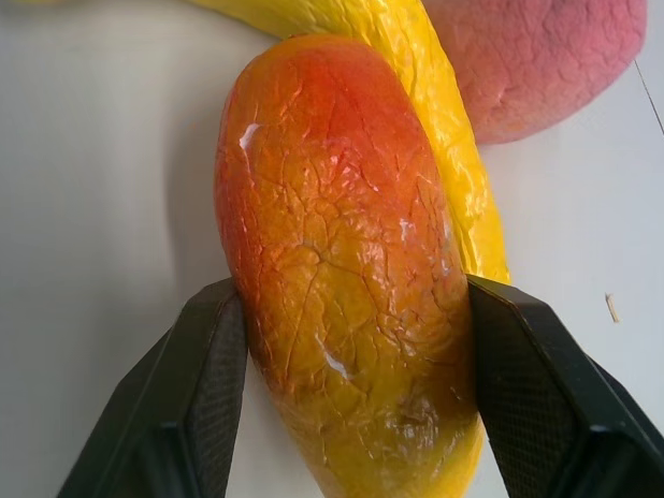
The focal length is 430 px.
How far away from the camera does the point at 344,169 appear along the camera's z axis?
74 millimetres

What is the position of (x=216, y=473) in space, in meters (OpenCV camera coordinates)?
(-0.019, 0.037, 0.069)

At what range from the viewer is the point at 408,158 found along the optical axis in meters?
0.078

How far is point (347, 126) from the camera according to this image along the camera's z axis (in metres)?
0.075

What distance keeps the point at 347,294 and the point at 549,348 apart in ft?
0.107

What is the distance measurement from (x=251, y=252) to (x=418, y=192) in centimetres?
3.2

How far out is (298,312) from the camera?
75mm

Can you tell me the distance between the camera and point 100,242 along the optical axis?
102 millimetres

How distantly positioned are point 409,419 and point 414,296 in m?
0.022

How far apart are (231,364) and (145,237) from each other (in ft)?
0.157

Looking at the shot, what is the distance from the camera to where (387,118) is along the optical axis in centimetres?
7.8

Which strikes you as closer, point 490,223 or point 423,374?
point 423,374

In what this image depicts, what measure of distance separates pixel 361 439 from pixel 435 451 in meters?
0.014

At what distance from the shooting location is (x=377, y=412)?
2.94 inches

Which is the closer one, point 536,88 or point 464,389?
point 464,389

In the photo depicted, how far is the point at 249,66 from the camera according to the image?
0.087 metres

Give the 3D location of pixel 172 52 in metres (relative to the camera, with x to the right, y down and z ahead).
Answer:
(-0.042, -0.052, 0.111)

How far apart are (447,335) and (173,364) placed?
47mm

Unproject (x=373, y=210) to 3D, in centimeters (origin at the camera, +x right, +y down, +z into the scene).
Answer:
(0.7, -0.7, 7.4)

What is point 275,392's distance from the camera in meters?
0.080
